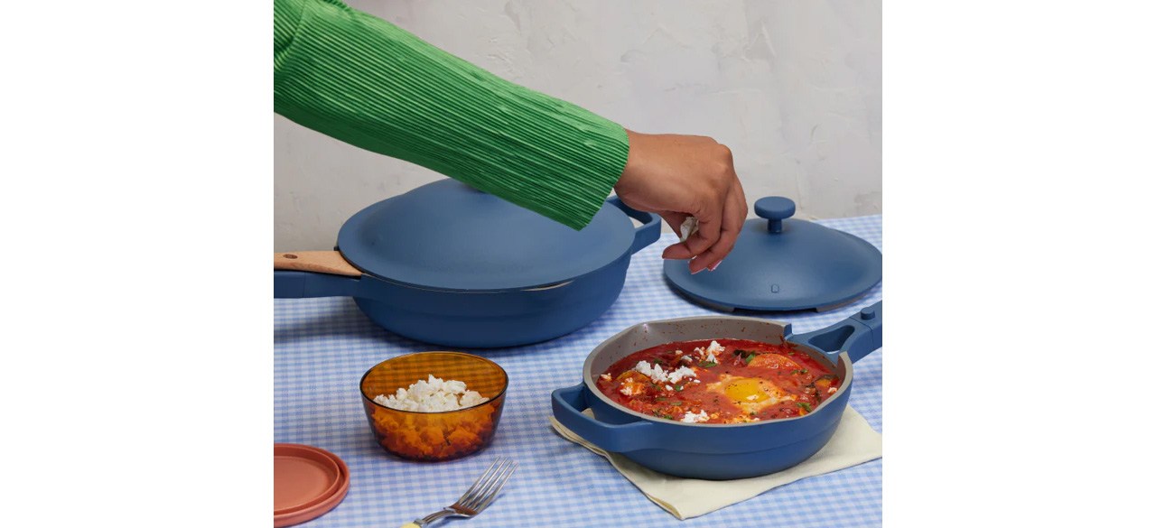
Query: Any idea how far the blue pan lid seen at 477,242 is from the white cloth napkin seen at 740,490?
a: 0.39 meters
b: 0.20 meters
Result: a
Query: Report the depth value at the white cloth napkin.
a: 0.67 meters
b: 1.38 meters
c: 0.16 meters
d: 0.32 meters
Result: b
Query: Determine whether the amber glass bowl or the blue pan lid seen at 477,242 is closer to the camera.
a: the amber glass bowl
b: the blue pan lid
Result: a
